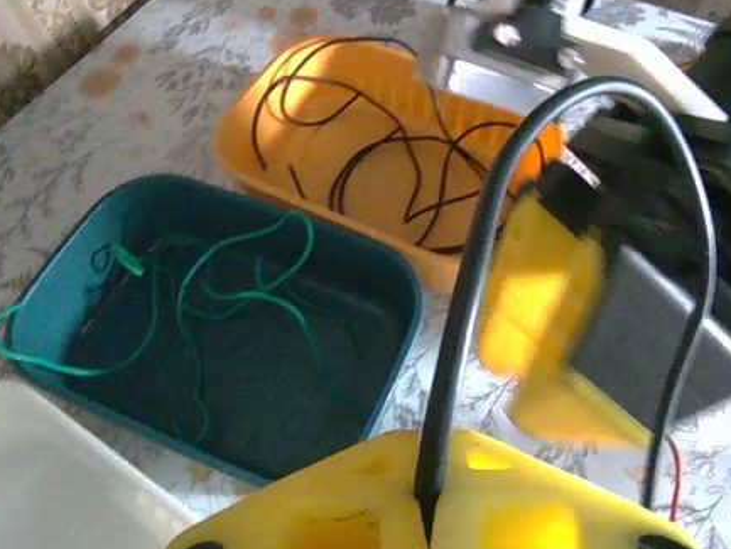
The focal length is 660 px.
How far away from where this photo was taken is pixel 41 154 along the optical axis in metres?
0.581

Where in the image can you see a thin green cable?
(194,277)

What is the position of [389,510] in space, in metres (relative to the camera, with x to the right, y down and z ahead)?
(0.003, 0.025, 0.072)

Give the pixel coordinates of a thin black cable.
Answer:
(463,244)

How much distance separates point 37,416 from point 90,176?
23.5 centimetres

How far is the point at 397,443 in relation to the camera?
87mm

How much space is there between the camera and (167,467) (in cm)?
43.5

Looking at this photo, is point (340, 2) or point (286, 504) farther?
point (340, 2)

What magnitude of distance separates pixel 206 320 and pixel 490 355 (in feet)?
0.960

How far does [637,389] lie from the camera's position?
0.556 feet

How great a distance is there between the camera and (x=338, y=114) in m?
0.565

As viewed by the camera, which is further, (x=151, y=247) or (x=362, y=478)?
(x=151, y=247)

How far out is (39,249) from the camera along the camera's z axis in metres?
0.531

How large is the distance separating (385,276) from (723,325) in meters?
0.283

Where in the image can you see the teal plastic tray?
(380, 360)

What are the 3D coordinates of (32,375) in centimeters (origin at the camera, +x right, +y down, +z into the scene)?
(-19.3, 5.8, 40.3)

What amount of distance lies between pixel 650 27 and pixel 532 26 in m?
0.522

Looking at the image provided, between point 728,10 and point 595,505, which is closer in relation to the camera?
point 595,505

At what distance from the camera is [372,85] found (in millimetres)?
549

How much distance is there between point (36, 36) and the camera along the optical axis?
60.9 centimetres
